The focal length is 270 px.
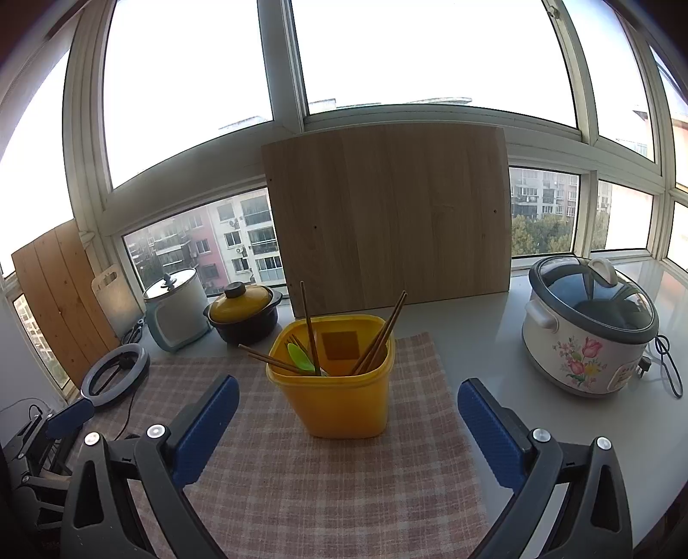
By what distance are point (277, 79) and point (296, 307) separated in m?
0.55

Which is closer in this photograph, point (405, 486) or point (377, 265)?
point (405, 486)

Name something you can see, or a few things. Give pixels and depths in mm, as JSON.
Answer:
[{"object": "checked cloth", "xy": [327, 482], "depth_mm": 278}]

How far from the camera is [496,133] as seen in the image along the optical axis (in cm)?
44.5

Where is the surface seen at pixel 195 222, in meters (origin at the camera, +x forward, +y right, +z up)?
(0.659, -0.441, 0.226)

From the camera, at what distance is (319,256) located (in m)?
0.57

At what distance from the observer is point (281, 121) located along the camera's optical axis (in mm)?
476

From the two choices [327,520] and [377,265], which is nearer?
[327,520]

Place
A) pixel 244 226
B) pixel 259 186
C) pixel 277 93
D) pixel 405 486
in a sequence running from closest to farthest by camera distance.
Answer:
pixel 405 486
pixel 277 93
pixel 259 186
pixel 244 226

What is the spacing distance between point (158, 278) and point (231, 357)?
492 mm

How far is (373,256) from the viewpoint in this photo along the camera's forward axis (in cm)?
57.3

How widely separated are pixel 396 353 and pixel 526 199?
0.61 metres

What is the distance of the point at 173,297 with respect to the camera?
0.53 m

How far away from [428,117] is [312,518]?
2.564 feet

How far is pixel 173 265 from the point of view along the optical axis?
722mm

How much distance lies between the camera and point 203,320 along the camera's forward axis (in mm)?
614

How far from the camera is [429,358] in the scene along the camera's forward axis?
1.455 feet

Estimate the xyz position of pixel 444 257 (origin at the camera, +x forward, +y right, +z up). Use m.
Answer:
(0.568, 0.223, 0.095)
